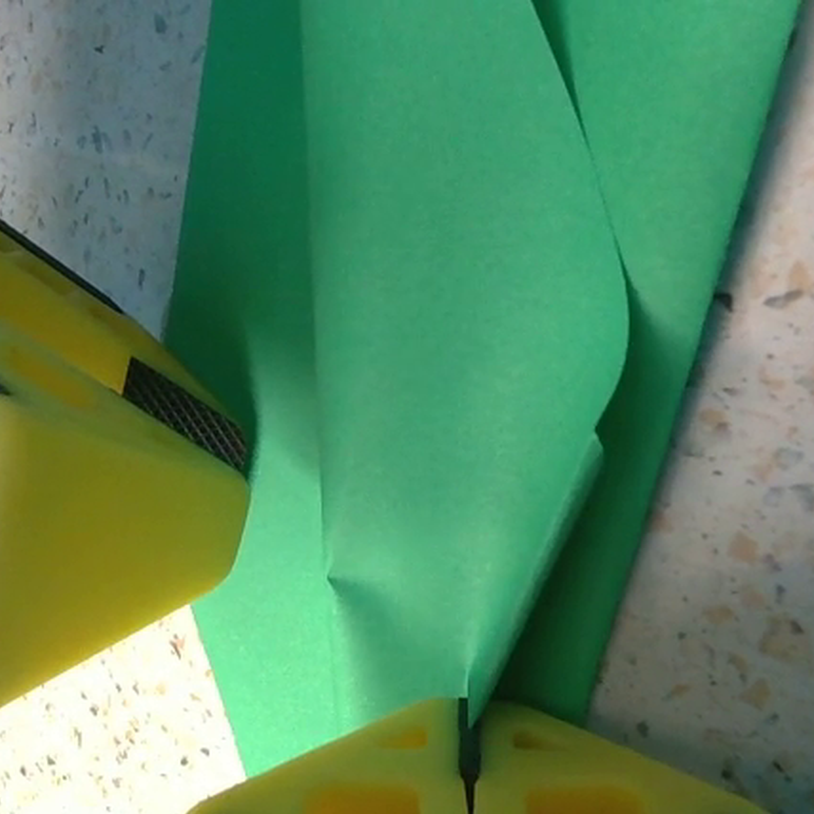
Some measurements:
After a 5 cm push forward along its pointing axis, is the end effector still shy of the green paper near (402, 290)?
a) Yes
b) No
b)

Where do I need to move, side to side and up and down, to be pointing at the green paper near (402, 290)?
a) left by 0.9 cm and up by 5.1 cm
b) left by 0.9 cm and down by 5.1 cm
a)

